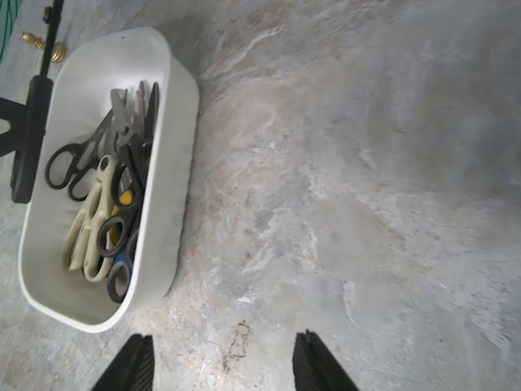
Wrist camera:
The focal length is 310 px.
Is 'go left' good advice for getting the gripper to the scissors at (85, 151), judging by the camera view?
yes

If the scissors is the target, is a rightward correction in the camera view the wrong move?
yes

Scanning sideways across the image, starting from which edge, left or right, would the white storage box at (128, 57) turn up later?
right

